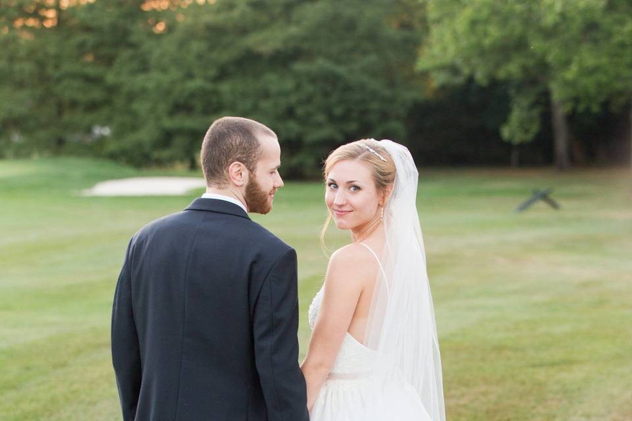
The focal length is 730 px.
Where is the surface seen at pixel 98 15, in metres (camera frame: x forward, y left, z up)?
(40.31, 11.99, 10.75)

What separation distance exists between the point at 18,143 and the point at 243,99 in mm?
15486

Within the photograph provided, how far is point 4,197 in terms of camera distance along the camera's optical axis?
21906 mm

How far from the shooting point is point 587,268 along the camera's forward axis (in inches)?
463

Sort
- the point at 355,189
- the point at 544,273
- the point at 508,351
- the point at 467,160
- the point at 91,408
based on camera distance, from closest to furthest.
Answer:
the point at 355,189
the point at 91,408
the point at 508,351
the point at 544,273
the point at 467,160

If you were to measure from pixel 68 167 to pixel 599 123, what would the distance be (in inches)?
1179

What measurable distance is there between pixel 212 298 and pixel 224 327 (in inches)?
4.3

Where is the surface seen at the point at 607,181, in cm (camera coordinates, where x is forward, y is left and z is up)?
(3106, -1239, 122)

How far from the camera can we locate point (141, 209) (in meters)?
20.2

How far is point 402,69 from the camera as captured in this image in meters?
42.0

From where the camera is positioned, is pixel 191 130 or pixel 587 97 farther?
pixel 191 130

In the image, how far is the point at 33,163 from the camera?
102 ft

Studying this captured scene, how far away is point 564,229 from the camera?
1625cm

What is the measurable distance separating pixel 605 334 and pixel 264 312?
636 centimetres

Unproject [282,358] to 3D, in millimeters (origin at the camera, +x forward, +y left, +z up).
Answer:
(2434, 111, -491)

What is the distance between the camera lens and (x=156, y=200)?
2266cm

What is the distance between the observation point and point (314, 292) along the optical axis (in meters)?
9.73

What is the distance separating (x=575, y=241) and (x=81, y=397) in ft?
36.8

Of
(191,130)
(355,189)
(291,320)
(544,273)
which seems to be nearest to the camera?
(291,320)

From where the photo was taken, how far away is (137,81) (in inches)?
1448

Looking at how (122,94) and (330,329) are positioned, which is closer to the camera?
(330,329)

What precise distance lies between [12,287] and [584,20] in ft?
57.2

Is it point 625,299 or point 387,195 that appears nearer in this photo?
point 387,195
